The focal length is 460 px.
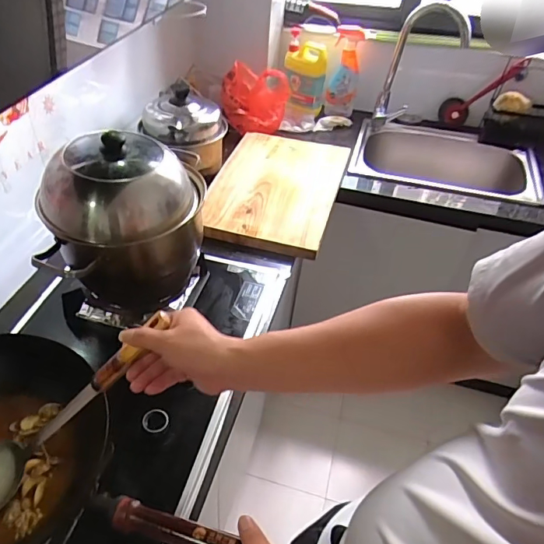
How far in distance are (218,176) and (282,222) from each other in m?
0.221

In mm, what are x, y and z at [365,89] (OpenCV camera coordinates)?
(316, -624, 1694)

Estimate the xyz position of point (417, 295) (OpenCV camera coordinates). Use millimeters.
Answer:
(145, 25, 479)

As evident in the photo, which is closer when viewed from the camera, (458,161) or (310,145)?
(310,145)

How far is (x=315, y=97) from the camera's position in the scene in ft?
5.403

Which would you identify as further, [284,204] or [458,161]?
[458,161]

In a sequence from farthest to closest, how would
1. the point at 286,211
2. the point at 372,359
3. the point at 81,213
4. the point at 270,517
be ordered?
the point at 270,517, the point at 286,211, the point at 81,213, the point at 372,359

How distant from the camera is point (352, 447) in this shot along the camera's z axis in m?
1.548

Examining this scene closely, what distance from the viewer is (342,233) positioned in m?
1.428

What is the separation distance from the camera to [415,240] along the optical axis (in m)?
1.406

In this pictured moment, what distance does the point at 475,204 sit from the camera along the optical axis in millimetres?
1348

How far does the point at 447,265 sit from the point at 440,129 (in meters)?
0.554

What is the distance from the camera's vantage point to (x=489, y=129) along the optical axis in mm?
1633

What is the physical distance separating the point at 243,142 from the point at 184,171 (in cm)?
66.5

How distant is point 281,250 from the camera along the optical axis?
43.77 inches

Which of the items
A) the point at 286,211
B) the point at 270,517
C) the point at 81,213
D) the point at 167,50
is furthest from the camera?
the point at 167,50

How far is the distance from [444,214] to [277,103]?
62.1 centimetres

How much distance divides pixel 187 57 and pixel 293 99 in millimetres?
390

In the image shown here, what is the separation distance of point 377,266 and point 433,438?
2.060 feet

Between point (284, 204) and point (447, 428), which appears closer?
point (284, 204)

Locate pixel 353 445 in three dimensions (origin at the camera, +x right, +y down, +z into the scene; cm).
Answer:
(27.6, 59.2, 155.1)

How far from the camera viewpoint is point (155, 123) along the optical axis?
3.844 feet

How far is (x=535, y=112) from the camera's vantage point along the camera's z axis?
1572 mm
